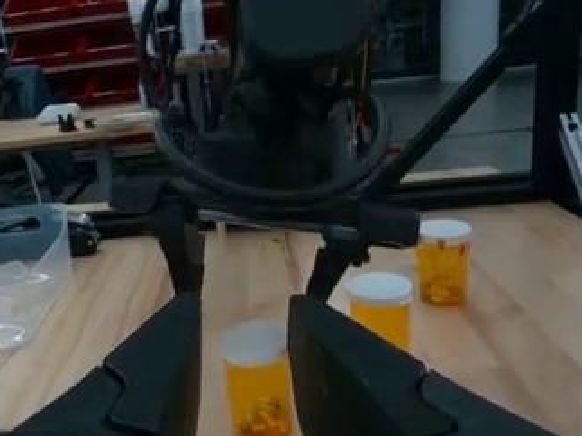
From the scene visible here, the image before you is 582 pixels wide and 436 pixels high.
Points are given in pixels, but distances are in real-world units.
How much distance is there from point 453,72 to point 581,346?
504.3 centimetres

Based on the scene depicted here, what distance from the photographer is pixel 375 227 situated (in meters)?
0.323

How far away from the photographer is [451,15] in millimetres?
5094

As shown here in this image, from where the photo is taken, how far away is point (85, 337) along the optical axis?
497mm

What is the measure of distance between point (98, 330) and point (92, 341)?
0.060 feet

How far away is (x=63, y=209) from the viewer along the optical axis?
0.663 metres

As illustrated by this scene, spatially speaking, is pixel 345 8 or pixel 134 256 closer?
pixel 345 8

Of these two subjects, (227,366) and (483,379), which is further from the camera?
(483,379)

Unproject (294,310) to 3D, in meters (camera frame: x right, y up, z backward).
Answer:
(0.000, -0.016, -0.102)

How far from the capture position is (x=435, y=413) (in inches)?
2.59

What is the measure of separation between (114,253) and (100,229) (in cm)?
6.2

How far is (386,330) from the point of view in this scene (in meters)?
0.417

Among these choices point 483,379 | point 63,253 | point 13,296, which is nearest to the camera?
point 483,379

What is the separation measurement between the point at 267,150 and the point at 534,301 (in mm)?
348

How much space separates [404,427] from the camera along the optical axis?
2.48 inches

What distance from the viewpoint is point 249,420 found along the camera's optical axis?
0.361 metres

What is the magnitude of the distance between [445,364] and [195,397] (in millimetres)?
386

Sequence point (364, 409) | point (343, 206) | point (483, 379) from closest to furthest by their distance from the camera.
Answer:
point (364, 409) < point (343, 206) < point (483, 379)

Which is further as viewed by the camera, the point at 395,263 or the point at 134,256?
the point at 134,256

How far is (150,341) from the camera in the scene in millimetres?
81

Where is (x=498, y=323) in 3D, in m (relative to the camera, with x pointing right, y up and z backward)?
(0.164, -0.086, -0.500)

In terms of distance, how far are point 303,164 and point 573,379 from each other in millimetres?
266

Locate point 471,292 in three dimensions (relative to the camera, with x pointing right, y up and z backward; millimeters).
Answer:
(159, -68, -554)
